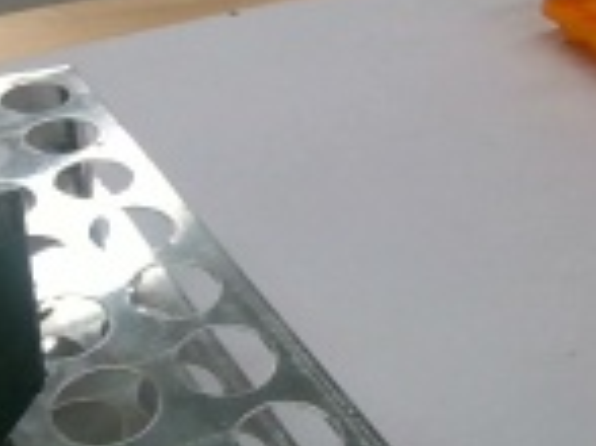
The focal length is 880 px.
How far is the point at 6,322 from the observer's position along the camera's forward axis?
0.088 metres

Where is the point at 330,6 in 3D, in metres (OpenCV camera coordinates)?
(0.019, -0.122, 0.493)

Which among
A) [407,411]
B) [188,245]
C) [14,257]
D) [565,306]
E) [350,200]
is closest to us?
[14,257]

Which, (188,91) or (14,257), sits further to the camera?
(188,91)

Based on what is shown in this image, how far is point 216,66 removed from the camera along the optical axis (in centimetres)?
42.7

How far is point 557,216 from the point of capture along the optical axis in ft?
1.097

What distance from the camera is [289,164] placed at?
0.360 metres

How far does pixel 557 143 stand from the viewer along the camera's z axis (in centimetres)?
37.7

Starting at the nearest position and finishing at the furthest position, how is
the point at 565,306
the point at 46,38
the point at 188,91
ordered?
the point at 565,306, the point at 188,91, the point at 46,38

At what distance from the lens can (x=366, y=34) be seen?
0.465 meters

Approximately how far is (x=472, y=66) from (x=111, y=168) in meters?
0.261

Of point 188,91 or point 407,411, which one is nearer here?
point 407,411

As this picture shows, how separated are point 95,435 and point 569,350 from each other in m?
0.171

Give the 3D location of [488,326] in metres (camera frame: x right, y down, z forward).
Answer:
(0.062, 0.034, 0.284)

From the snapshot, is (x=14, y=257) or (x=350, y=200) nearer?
(x=14, y=257)

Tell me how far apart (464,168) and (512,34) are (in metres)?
0.144

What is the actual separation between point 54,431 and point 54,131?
0.101 metres

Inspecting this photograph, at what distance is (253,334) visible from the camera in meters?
0.176

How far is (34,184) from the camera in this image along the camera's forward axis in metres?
0.214

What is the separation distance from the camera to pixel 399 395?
259 millimetres

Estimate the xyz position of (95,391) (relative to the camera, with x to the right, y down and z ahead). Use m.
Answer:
(-0.036, 0.030, 0.162)

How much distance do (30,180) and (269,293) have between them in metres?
0.102
